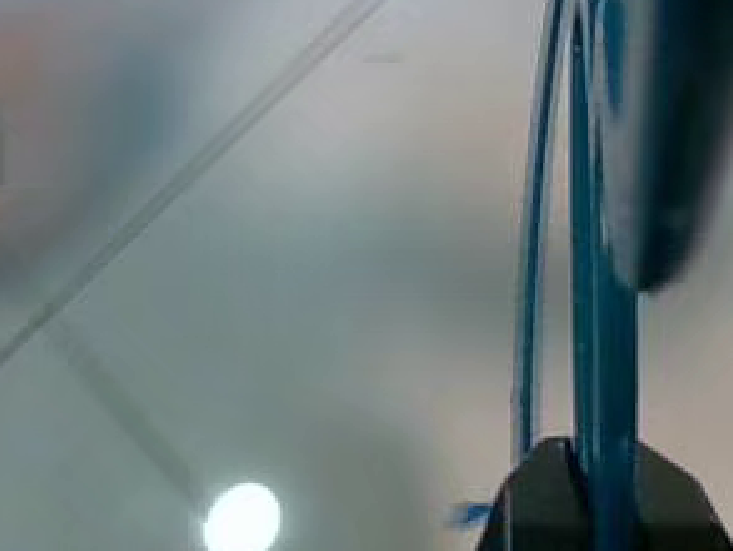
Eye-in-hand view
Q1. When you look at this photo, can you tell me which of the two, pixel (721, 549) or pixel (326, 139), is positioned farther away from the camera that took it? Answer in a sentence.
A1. Measured from the camera, the farther of pixel (721, 549) and pixel (326, 139) is pixel (326, 139).

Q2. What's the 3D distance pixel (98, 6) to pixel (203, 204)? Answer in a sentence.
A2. In the real scene, pixel (98, 6) and pixel (203, 204) are separated by 24.0 cm, point to point.

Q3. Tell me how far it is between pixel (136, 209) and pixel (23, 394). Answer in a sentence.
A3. Taking depth into account, pixel (136, 209) and pixel (23, 394) are 18.4 cm apart.

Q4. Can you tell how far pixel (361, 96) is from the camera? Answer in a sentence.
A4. The camera's distance to pixel (361, 96) comes out to 89.8 cm.

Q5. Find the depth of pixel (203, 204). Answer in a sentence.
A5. The distance between the lens and pixel (203, 204) is 90.7 cm.

